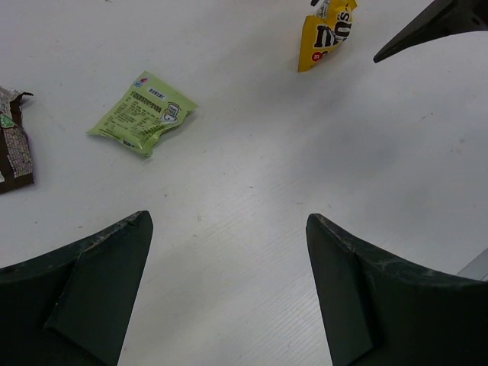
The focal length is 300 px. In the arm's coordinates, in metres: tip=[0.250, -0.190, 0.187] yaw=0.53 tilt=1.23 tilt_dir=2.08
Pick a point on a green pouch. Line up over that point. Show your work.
Green pouch: pixel (151, 108)
Spot straight below the gripper: (224, 258)
Offset right in the picture ≈ -0.090 m
Offset up in the picture ≈ 0.169 m
Picture right, in the arm's axes = (cos(yaw), sin(yaw)) = (cos(0.53), sin(0.53)) = (0.863, 0.506)
Picture up, in the arm's axes = (-sin(yaw), cos(yaw)) = (-0.506, 0.863)
Move = offset right × picture right + offset up × picture up = -0.090 × (0.863, 0.506) + 0.169 × (-0.506, 0.863) = (-0.163, 0.100) m
New position = tip + move = (0.250, -0.190) + (-0.163, 0.100) = (0.087, -0.090) m
Distance to move = √((-0.163)² + 0.100²) = 0.191 m
Lined up to begin with (within 0.02 m)? 0.191 ≥ 0.02, so no
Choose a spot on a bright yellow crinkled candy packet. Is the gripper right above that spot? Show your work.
Bright yellow crinkled candy packet: pixel (325, 28)
Spot straight below the gripper: (224, 258)
Offset right in the picture ≈ 0.114 m
Offset up in the picture ≈ 0.261 m
Picture right, in the arm's axes = (cos(yaw), sin(yaw)) = (cos(0.53), sin(0.53)) = (0.863, 0.506)
Picture up, in the arm's axes = (-sin(yaw), cos(yaw)) = (-0.506, 0.863)
Move = offset right × picture right + offset up × picture up = 0.114 × (0.863, 0.506) + 0.261 × (-0.506, 0.863) = (-0.034, 0.283) m
New position = tip + move = (0.250, -0.190) + (-0.034, 0.283) = (0.216, 0.093) m
Distance to move = √((-0.034)² + 0.283²) = 0.285 m
Lined up (within 0.02 m)? 0.285 ≥ 0.02, so no
